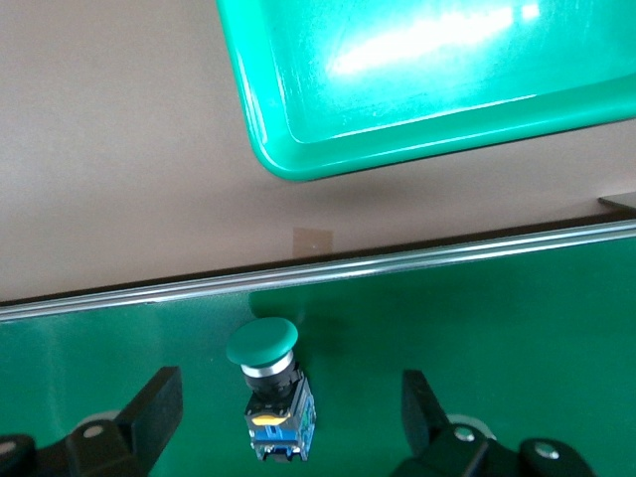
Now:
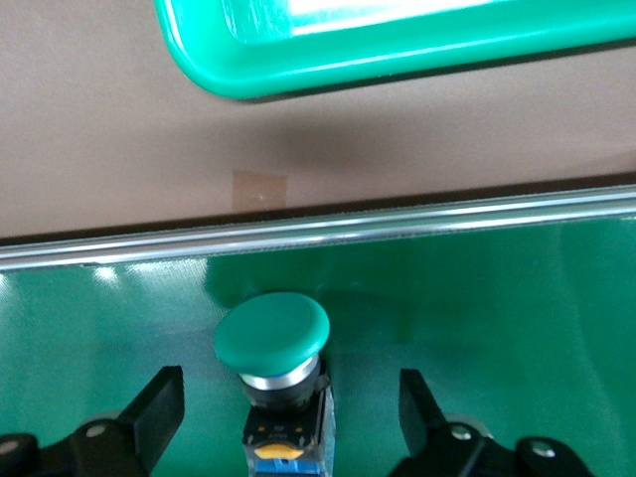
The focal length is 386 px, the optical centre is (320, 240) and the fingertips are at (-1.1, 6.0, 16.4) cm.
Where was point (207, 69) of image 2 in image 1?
[279, 163]
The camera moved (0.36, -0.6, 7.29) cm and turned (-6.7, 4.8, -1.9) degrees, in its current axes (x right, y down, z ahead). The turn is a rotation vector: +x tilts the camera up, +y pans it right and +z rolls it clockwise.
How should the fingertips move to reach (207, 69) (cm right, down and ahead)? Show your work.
Same point in image 1: (279, 163)
Lens distortion: small
Without the rotation = (279, 163) rotated by (6.7, -4.8, 1.9) degrees = (248, 111)
Parallax in y = 111 - 69 = 42 px
Pixels from centre = 111 - 240 = -129 px
Depth = (focal length · move down - pixels from centre · move ahead) / parallax = (386 · (-0.6) - (-129) · 7.29) / 42 = (-231.6 - (-940.41)) / 42 = 708.81 / 42 = 16.9 cm
Right of the camera = (x - centre x) · depth / focal length = (207 - 320) · 16.9 / 386 = -4.9 cm
Down from the camera = (y - centre y) · depth / focal length = (69 - 240) · 16.9 / 386 = -7.5 cm
From the fingertips = (right, down, depth) - fingertips = (-4.9, -7.5, 16.9) - (-1.1, 6.0, 16.4) = (-3.8, -13.5, 0.5) cm
Between the fingers? no
